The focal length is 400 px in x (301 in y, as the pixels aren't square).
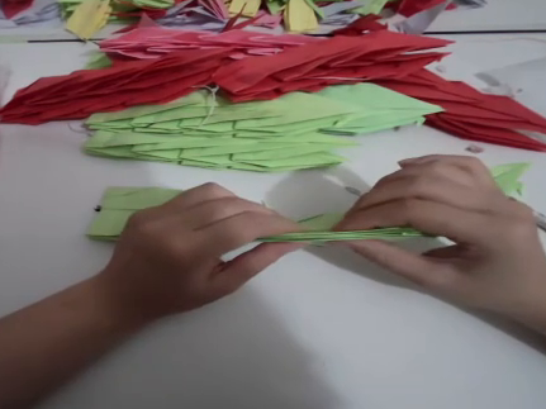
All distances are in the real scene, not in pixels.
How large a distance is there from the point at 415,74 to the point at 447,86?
3.3 centimetres

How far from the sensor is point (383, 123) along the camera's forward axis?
36.8 cm

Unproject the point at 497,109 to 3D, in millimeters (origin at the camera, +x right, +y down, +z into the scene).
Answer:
(195, -112, 391)

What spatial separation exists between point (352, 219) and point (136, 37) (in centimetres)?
28.2

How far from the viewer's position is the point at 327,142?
0.343 m

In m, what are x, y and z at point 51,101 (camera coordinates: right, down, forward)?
(-0.188, -0.116, 0.312)

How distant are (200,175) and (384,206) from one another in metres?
0.158

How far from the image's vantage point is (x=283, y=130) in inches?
12.72

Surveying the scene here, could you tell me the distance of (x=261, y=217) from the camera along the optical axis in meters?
0.222

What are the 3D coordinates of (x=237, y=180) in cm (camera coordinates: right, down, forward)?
(-3.1, -2.7, 33.4)

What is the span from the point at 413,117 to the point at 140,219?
0.276 metres

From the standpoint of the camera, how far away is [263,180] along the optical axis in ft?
1.110

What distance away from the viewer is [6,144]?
0.322m

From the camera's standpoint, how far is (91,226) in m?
0.280

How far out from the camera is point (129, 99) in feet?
1.045

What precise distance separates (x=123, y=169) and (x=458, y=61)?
1.327ft

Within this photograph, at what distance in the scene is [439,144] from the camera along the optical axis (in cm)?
39.9
